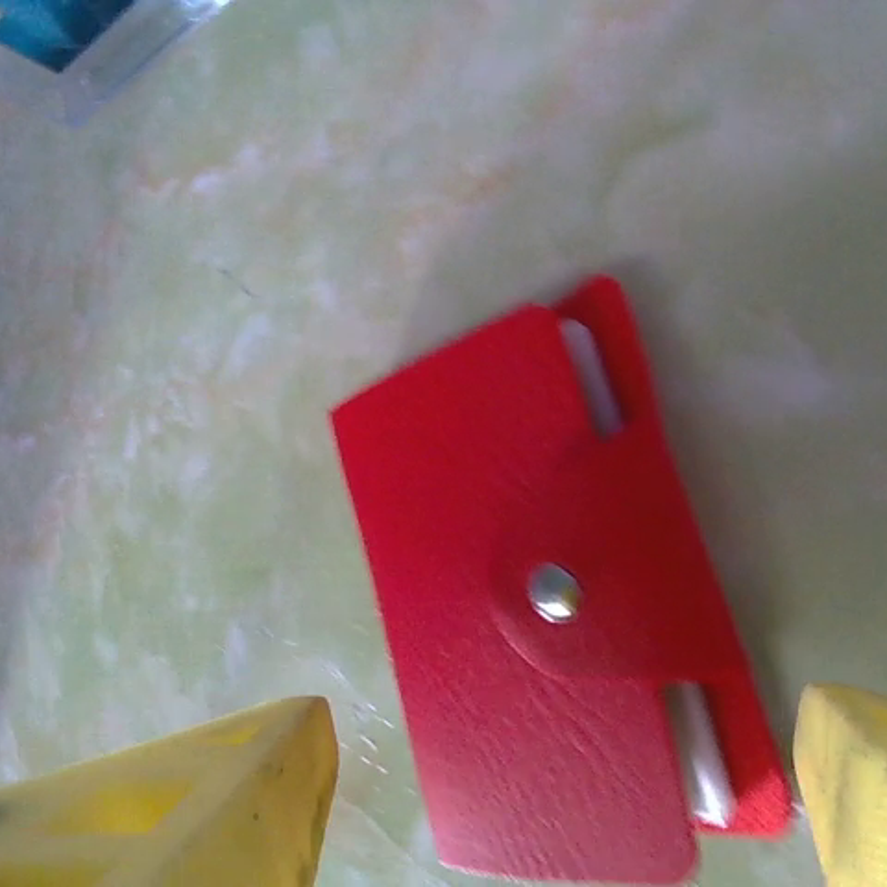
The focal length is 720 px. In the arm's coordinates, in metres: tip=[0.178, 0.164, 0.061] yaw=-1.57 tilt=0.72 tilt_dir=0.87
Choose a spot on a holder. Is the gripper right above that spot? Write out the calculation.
Holder: at (510, 536)
Where the gripper would land: (685, 655)
Error right in the image ≈ -0.035 m
Error up in the image ≈ 0.019 m
Image right, in the arm's axes = (cos(yaw), sin(yaw)) = (cos(-1.57), sin(-1.57)) = (0.001, -1.000)
Image up, in the arm's axes = (-sin(yaw), cos(yaw)) = (1.000, 0.001)
Move = error right · image right + error up · image up = -0.035 · (0.001, -1.000) + 0.019 · (1.000, 0.001) = (0.019, 0.035) m
Goal = tip + move = (0.178, 0.164) + (0.019, 0.035) = (0.197, 0.199) m
Length of the move = √(0.019² + 0.035²) = 0.040 m
Lined up (within 0.02 m)? 0.040 ≥ 0.02, so no
